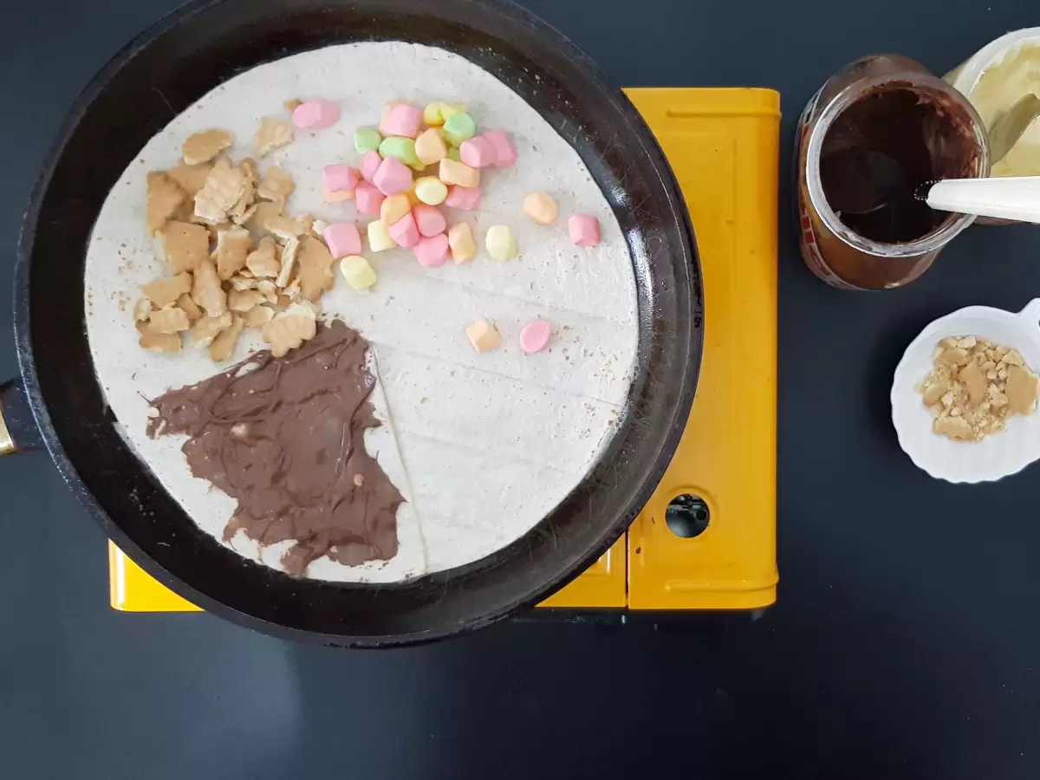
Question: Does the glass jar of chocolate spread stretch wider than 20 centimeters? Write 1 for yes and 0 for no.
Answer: 0

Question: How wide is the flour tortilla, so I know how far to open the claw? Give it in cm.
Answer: 23.0 centimeters

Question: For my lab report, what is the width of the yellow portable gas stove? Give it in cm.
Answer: 30.3 centimeters

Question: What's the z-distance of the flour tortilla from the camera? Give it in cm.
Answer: 42.0 centimeters

